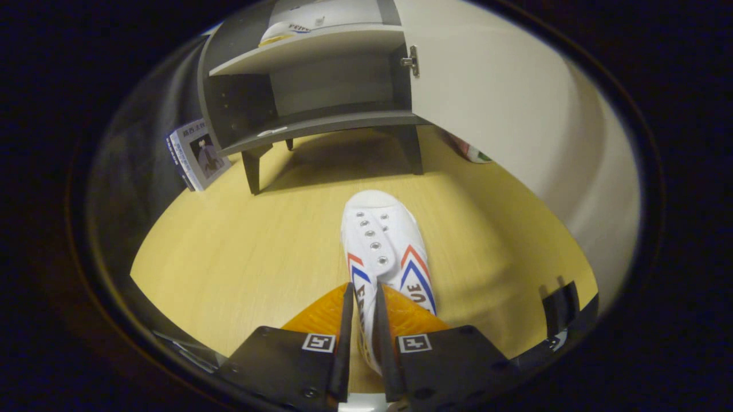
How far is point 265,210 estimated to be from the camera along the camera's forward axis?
0.292 m

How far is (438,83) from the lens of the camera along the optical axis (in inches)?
5.36

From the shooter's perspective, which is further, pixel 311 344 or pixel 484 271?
pixel 484 271

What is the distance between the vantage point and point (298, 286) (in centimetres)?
18.9

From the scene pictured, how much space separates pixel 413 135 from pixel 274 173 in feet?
1.038

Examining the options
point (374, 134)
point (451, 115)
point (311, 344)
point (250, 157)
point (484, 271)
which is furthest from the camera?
point (374, 134)

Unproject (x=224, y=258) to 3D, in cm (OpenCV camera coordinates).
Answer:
(-22.3, 7.9, 21.3)

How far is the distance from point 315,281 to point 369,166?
0.908ft

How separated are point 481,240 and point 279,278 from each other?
0.883 ft

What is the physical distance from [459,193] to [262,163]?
0.489 meters

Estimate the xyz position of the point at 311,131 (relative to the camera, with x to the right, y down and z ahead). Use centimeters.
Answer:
(-8.5, -13.4, 23.3)

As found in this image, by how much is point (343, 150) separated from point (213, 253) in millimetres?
394

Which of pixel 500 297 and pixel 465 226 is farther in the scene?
pixel 465 226

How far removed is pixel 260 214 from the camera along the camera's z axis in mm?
283

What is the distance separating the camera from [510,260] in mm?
194

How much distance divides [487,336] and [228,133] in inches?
20.27

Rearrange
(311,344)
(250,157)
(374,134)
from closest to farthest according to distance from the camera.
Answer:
1. (311,344)
2. (250,157)
3. (374,134)

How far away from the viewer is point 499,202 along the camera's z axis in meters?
0.278

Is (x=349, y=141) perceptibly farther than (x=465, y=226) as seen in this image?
Yes

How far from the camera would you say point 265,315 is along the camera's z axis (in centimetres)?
15.8

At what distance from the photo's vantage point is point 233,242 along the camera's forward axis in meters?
0.237

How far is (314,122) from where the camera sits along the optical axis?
0.815 ft

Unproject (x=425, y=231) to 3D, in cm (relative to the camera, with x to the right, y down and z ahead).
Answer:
(7.3, 2.8, 24.3)
